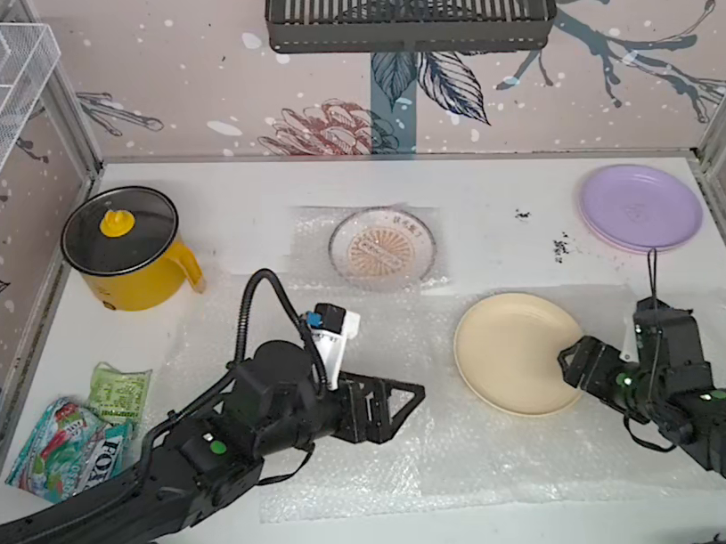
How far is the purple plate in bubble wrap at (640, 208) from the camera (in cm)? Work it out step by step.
Real span ≈ 20.8 cm
Opposite edges: (578, 208), (702, 208)
Span in the image = 702 - 578 = 124 px
Focal length ≈ 650 px
Depth = focal length × real span / span in the image = 650 × 20.8 / 124 = 109.0 cm
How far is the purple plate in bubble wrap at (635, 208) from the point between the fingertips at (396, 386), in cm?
60.5
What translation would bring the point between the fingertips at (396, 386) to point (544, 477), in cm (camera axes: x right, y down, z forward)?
19.4, 13.3, 5.7
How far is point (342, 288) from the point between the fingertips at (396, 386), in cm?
24.8
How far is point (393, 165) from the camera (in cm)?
126.1
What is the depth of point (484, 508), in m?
0.83
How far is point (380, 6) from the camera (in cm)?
107.6
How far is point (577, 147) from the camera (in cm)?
126.6
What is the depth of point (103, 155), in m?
1.26
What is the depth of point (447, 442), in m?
0.87
